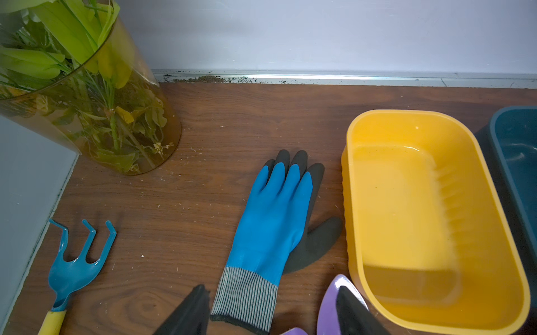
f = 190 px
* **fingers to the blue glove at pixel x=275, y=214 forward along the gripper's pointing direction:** 156 mm
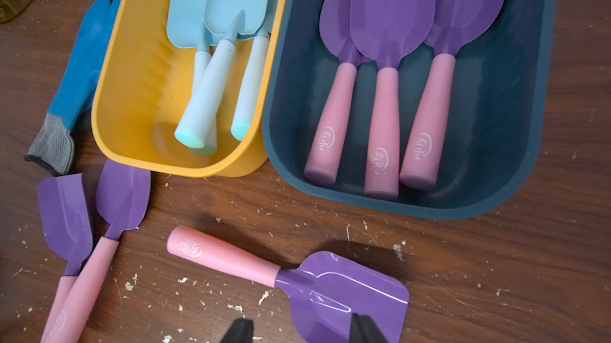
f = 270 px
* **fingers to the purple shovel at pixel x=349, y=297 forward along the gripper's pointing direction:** 84 mm
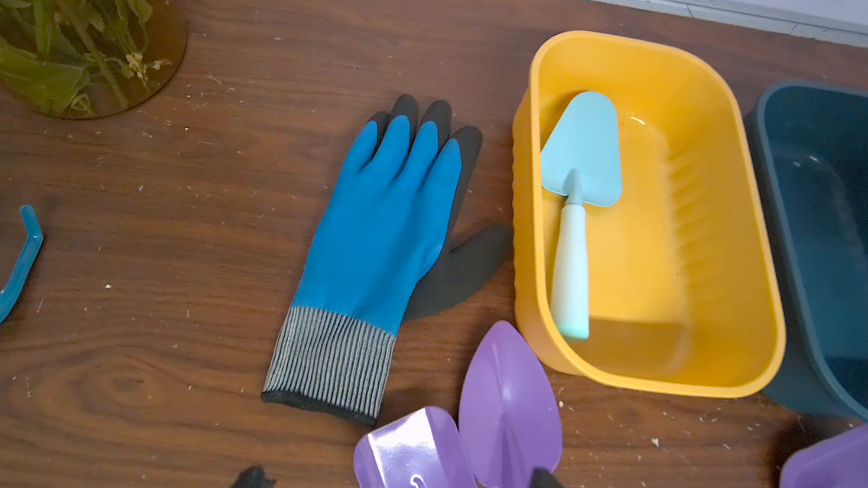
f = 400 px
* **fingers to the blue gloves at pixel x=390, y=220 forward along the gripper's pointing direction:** 209 mm
